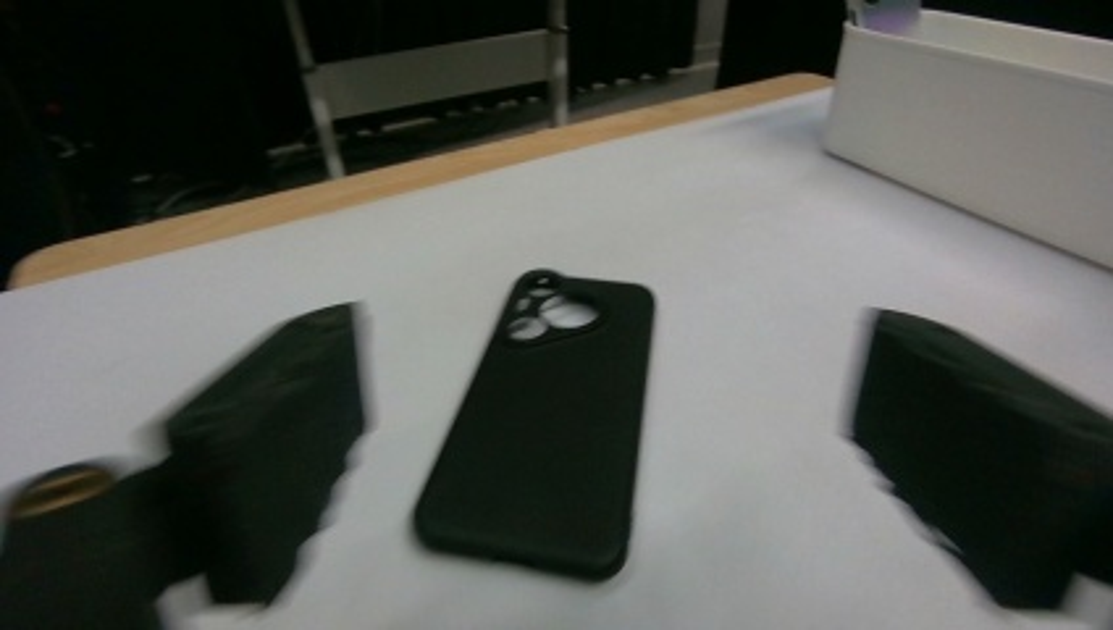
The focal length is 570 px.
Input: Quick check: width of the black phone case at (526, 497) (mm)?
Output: It measures about 74mm.
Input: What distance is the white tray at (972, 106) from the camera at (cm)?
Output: 35.1cm from the camera.
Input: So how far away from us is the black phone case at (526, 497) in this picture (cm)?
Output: I'd estimate 20.5cm.
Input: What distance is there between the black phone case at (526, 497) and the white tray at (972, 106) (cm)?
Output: Close to 36.4cm.
